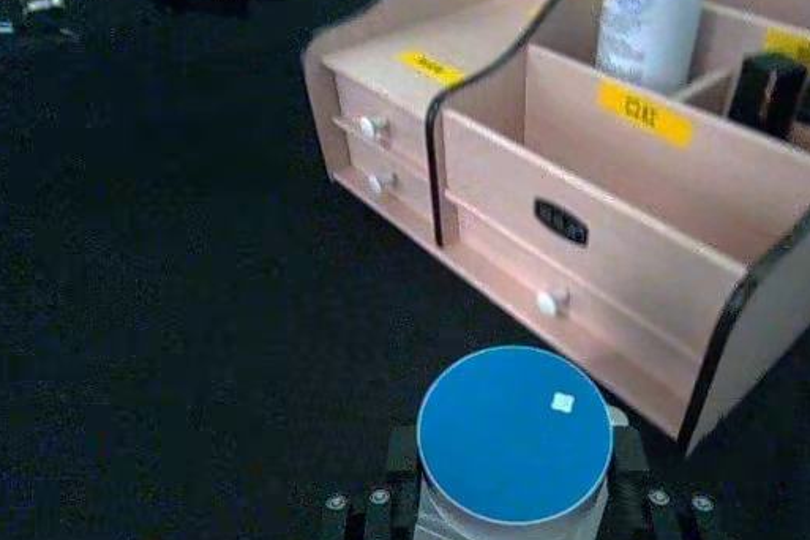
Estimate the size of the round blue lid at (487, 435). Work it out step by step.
True size ≈ 4.6 cm
Edges: (417, 435), (611, 435)
Size in the image = 611 − 417 = 194 px
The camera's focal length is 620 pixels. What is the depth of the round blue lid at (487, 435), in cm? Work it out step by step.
Depth = focal length × true size / size in the image = 620 × 4.6 / 194 = 14.7 cm
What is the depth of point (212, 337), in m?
0.310
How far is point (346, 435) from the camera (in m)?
0.267
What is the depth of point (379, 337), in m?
0.307
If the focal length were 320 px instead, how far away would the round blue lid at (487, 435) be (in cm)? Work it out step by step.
Depth = focal length × true size / size in the image = 320 × 4.6 / 194 = 7.6 cm
